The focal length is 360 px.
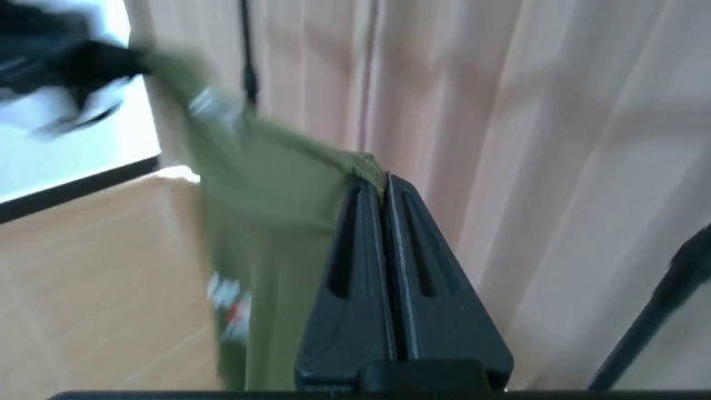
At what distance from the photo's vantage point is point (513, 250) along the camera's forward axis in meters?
0.80

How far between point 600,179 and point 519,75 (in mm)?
238

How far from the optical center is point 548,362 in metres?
0.91

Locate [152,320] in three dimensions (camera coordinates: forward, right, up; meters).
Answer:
(1.099, -0.613, -0.364)

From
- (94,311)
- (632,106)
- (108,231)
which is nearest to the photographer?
(632,106)

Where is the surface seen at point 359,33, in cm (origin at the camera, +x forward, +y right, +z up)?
(76.6, 1.4, 35.6)

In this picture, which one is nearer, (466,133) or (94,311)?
(466,133)

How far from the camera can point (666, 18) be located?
500mm

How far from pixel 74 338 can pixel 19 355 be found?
137mm

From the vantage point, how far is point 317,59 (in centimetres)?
82.8

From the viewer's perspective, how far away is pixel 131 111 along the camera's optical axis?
1.67 metres

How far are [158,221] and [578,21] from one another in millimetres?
1502

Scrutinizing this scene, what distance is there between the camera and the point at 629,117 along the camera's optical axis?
1.902 feet

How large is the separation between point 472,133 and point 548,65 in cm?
17.6

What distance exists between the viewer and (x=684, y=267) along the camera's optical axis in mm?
356

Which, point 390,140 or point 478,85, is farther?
point 390,140

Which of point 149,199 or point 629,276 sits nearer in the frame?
point 629,276

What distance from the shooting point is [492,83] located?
670mm

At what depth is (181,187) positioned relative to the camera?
165.0 centimetres

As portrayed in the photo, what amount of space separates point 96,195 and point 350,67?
1.41 meters

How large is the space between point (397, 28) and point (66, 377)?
1.22 meters

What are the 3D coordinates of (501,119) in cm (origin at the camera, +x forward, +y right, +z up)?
(70.2, 28.9, 16.0)

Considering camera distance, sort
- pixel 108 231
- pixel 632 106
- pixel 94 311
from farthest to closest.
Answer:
pixel 108 231
pixel 94 311
pixel 632 106
